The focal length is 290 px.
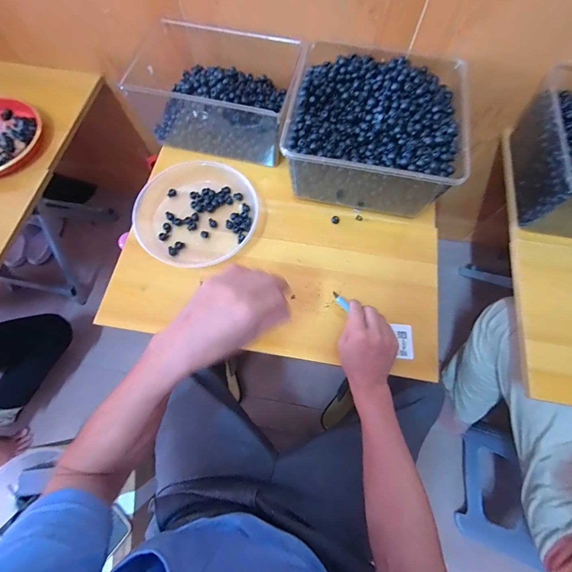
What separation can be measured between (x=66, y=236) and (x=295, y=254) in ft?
3.213

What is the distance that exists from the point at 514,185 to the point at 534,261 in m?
0.171

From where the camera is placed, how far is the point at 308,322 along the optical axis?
54.1 cm

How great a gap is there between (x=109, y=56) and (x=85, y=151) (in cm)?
31.2

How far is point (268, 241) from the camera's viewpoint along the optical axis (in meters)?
0.590

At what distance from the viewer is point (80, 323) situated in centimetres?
103.5

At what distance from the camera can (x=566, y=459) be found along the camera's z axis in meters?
0.513

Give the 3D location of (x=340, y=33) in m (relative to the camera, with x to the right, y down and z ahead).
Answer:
(0.107, -0.495, 0.577)

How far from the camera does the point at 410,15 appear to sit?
0.527 meters

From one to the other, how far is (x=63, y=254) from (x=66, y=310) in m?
0.207

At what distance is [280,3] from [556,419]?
924 mm

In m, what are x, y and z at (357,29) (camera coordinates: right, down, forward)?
(0.136, -0.492, 0.564)

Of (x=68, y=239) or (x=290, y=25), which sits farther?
(x=68, y=239)

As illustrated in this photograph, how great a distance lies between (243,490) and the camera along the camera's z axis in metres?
0.465

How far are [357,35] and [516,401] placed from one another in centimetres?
78.8

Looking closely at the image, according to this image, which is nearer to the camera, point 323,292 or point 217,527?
point 217,527

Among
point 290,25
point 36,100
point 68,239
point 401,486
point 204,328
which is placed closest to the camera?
point 204,328

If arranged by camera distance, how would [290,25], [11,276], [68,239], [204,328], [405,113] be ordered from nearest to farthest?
[204,328]
[405,113]
[290,25]
[11,276]
[68,239]

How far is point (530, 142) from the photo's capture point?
0.590 m

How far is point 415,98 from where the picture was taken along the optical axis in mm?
521

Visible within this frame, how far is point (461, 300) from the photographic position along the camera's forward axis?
104.9cm

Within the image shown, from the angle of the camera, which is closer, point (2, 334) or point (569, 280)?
point (569, 280)

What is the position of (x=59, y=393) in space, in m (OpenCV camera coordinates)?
(-0.738, 0.350, 0.959)
